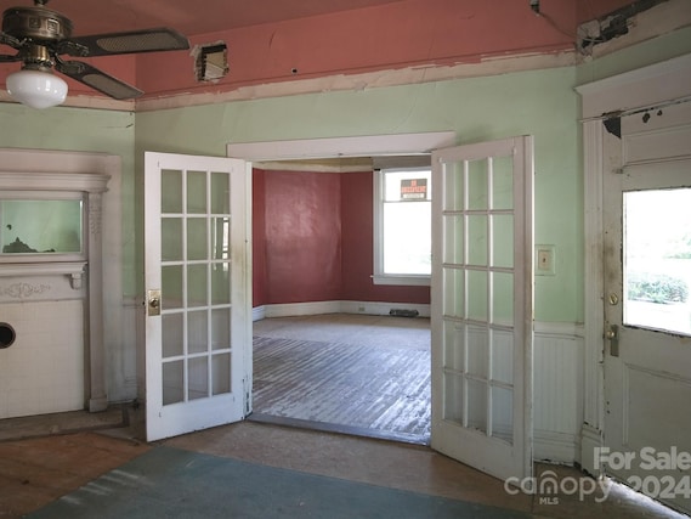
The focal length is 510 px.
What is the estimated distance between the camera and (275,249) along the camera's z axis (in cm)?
894

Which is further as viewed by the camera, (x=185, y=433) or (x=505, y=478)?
(x=185, y=433)

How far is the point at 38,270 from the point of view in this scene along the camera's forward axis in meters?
3.99

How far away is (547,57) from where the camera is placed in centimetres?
324

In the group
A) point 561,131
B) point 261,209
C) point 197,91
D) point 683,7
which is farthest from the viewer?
point 261,209

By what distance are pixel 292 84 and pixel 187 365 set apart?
2251 millimetres

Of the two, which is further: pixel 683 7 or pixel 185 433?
pixel 185 433

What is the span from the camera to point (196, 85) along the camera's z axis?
4.10 meters

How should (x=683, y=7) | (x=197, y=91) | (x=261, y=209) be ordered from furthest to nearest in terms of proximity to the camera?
(x=261, y=209) > (x=197, y=91) > (x=683, y=7)

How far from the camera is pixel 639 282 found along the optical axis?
2950 mm

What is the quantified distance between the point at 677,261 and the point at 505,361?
3.56 feet

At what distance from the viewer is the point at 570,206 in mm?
3237

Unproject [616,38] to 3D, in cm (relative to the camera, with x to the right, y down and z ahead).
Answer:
(156, -128, 299)

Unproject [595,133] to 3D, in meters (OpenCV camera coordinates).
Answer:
(1.49, -0.75, 3.10)

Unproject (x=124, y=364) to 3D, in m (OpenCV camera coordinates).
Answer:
(-1.91, 0.90, 4.35)

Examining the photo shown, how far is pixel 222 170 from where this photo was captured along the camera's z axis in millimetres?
3843

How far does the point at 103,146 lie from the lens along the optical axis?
13.9ft

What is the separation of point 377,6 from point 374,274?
6.07m

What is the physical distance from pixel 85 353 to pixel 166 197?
1621 millimetres

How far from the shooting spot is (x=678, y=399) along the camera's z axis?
271 cm

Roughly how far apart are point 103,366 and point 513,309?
10.8 ft

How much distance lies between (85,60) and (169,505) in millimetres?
3404
